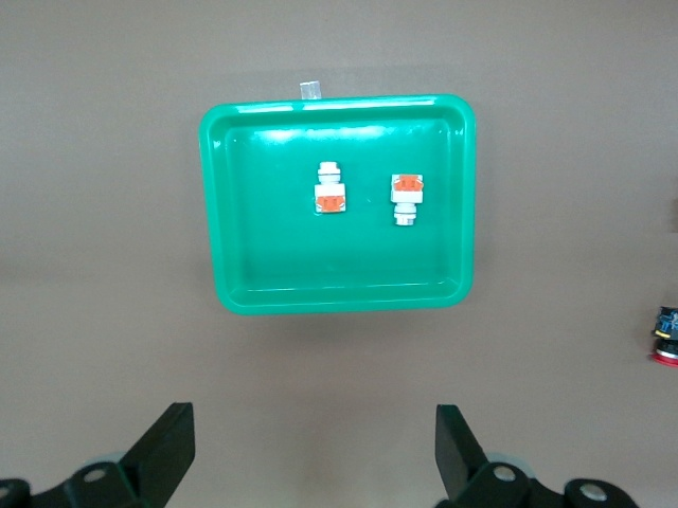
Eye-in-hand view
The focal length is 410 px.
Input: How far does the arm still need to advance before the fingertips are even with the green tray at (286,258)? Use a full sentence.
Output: Along the tool axis, the green tray sits beyond the tool tip by 390 mm.
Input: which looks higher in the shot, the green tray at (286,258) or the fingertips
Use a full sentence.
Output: In the shot, the green tray at (286,258) appears higher than the fingertips.
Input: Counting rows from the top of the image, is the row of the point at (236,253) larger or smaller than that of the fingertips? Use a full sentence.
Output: The row number is smaller for the point at (236,253).
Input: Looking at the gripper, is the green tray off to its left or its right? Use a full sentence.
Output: To center on the green tray, the arm must translate left.
